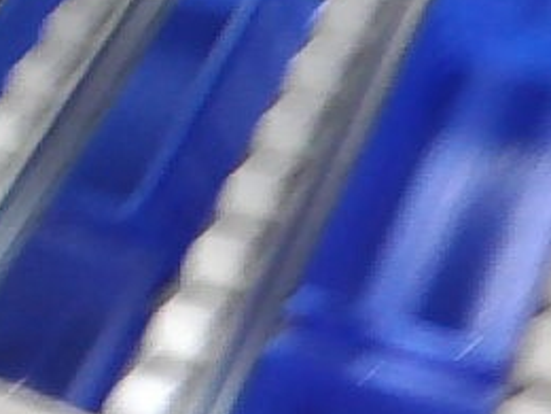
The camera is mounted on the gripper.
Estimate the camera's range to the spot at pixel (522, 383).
Approx. 40.8 centimetres
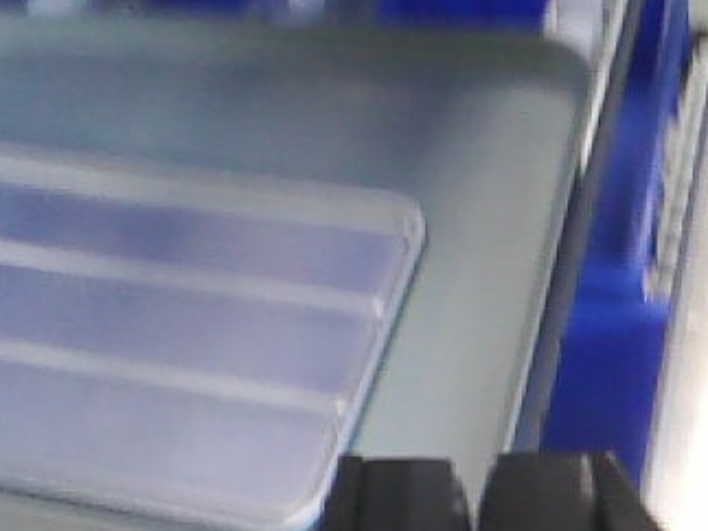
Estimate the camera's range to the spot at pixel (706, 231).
Approx. 38.5 centimetres
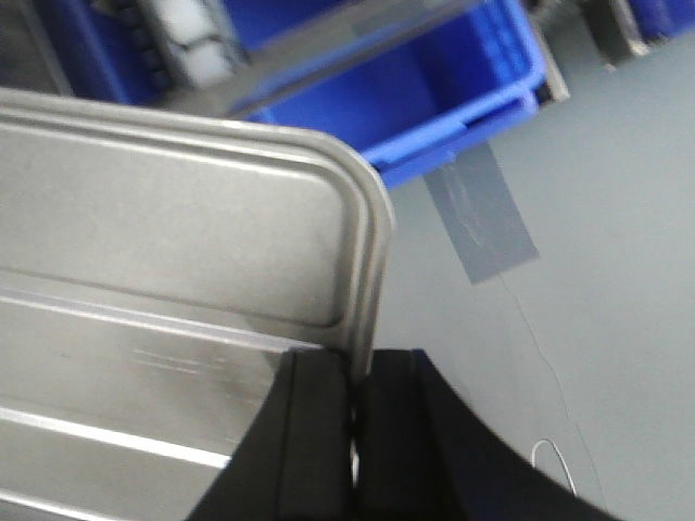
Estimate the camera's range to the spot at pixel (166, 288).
Approx. 13.8 centimetres
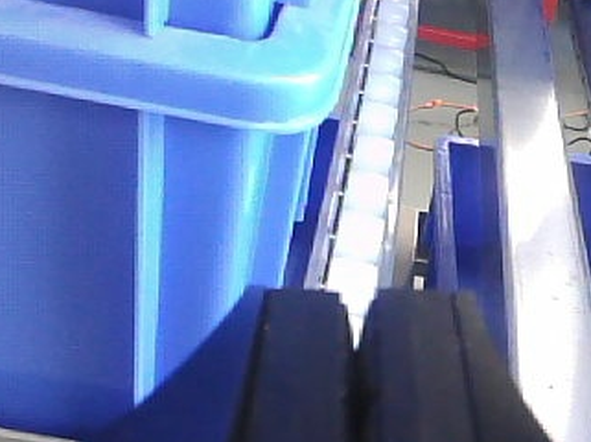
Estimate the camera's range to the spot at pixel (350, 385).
Approx. 9.7 centimetres
